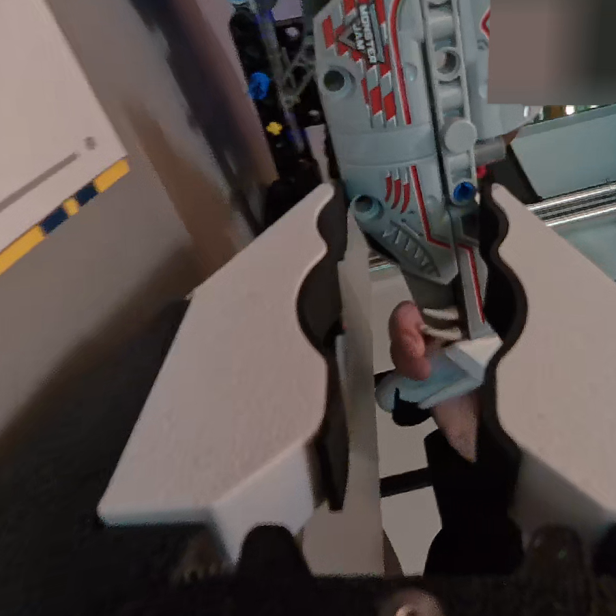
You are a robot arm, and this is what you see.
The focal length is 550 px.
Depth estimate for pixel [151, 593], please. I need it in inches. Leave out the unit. 2.5
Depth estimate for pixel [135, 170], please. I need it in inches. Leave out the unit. 5.5
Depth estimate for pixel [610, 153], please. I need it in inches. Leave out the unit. 147.5
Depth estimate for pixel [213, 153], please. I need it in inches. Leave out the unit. 7.6
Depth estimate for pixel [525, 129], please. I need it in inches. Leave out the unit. 146.7
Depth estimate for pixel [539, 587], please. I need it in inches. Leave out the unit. 2.1
